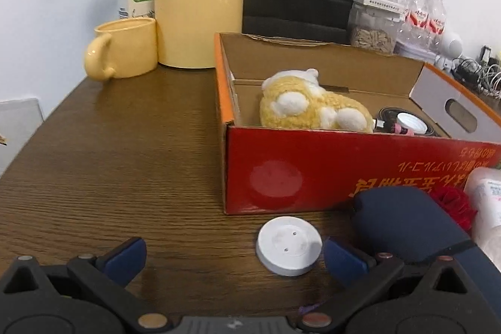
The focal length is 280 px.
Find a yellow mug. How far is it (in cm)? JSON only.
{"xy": [123, 50], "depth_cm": 34.8}
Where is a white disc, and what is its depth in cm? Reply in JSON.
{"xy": [288, 243], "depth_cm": 16.4}
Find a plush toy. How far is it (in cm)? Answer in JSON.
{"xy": [294, 101], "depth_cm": 21.6}
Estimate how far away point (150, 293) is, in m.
0.145
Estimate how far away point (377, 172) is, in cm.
17.0
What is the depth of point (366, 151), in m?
0.156
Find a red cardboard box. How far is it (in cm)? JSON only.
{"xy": [273, 170], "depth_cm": 16.2}
